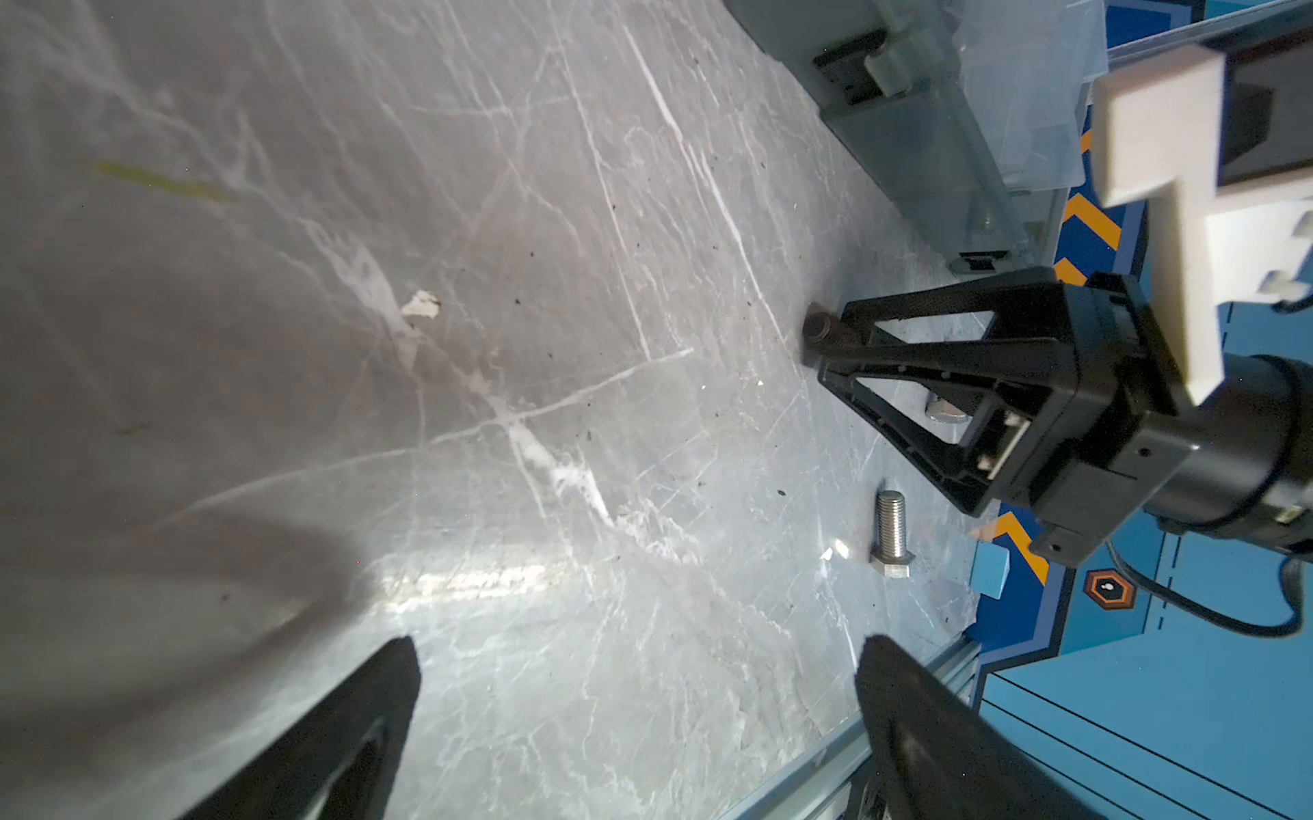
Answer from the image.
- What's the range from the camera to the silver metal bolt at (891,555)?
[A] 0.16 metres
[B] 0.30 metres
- [B] 0.30 metres
